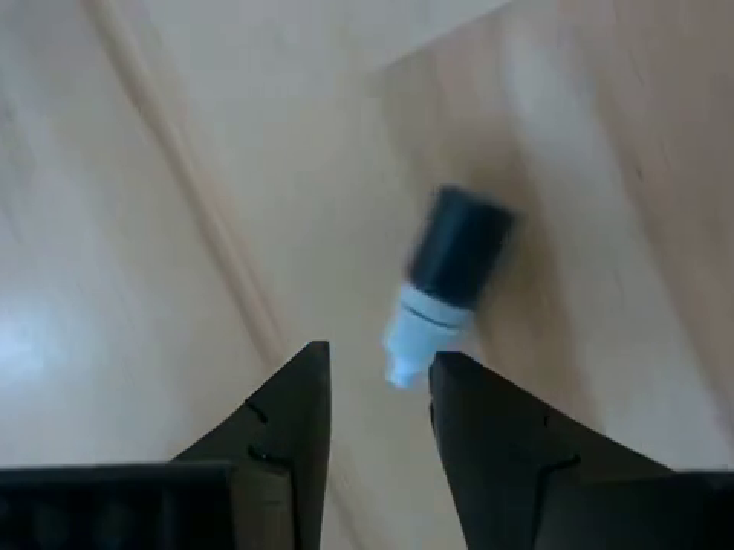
Operator: Do you know how far the fingertips are from the dark-capped bottle located at [448, 283]? (in centimeters)
Robot: Around 2.3cm, I'd say.
